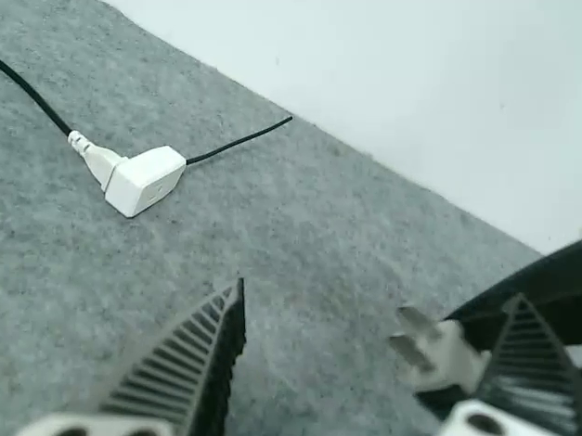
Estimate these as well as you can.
Q: Between the surface at (x=266, y=314) and the held plug at (x=431, y=348), what's closest to the camera? Use a full sentence.
A: In the depth comparison of the surface at (x=266, y=314) and the held plug at (x=431, y=348), the closer one is the held plug at (x=431, y=348).
Q: Between the surface at (x=579, y=325) and the surface at (x=231, y=267), what's closest to the camera? Use a full sentence.
A: In the depth comparison of the surface at (x=579, y=325) and the surface at (x=231, y=267), the closer one is the surface at (x=579, y=325).
Q: Between the surface at (x=329, y=351) and the surface at (x=531, y=55), what's closest to the camera? Use a full sentence.
A: In the depth comparison of the surface at (x=329, y=351) and the surface at (x=531, y=55), the closer one is the surface at (x=329, y=351).
Q: Between the surface at (x=313, y=221) and the surface at (x=318, y=38), what's closest to the camera? Use a full sentence.
A: In the depth comparison of the surface at (x=313, y=221) and the surface at (x=318, y=38), the closer one is the surface at (x=313, y=221).
Q: If you measured straight from the held plug at (x=431, y=348) to the surface at (x=313, y=221) with a ruler, what would you get? No need to be exact. Use a full sentence.
A: The estimated distance from the surface at (x=313, y=221) to the held plug at (x=431, y=348) is 6 in.
Q: How distant is the surface at (x=318, y=38) from the surface at (x=231, y=267)? No need to be exact. Use a full sentence.
A: Between the surface at (x=231, y=267) and the surface at (x=318, y=38), the distance is 9 in.
